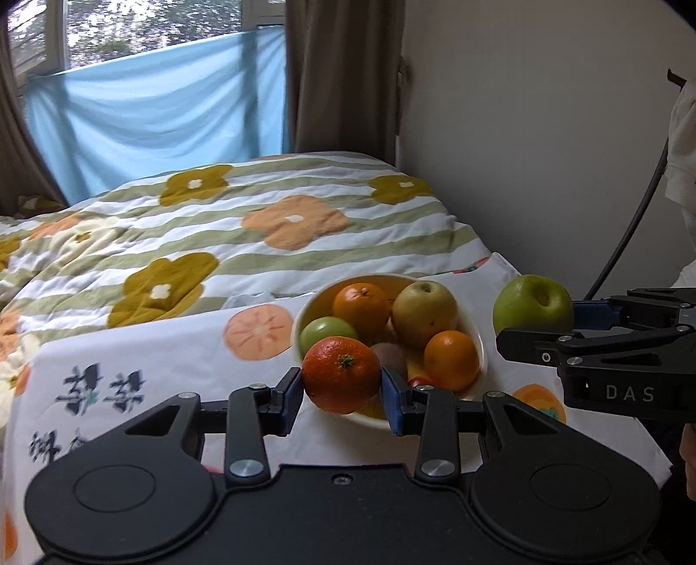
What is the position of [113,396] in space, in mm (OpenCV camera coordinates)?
(-249, 103, 277)

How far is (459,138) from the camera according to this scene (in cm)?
101.9

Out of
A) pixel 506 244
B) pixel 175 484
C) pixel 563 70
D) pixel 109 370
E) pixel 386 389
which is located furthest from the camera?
pixel 506 244

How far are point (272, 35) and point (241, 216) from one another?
3.200 feet

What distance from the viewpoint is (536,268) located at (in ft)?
2.83

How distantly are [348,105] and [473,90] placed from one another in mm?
614

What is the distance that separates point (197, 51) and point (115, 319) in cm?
121.6

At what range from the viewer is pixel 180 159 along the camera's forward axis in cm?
130.3

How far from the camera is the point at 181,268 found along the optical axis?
70.7 cm

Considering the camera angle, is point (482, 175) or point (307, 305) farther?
point (482, 175)

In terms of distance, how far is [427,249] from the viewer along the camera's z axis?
794mm

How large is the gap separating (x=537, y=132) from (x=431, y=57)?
1.926ft

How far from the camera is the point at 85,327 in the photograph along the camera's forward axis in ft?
1.88

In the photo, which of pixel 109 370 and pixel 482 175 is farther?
pixel 482 175

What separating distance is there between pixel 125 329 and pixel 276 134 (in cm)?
138.2

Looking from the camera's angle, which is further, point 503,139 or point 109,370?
point 503,139

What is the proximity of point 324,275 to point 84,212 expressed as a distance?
0.95 m

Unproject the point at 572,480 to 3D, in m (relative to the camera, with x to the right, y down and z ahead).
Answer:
(0.049, 0.038, 0.048)

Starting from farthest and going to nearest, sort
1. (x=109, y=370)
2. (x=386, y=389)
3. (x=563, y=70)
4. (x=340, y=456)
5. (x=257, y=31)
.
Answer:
(x=257, y=31) → (x=563, y=70) → (x=109, y=370) → (x=340, y=456) → (x=386, y=389)

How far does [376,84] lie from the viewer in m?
1.22

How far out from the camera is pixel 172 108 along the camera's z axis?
1.14m

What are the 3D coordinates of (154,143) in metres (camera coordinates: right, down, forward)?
(-0.882, -0.741, 1.201)

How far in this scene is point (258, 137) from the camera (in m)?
1.40
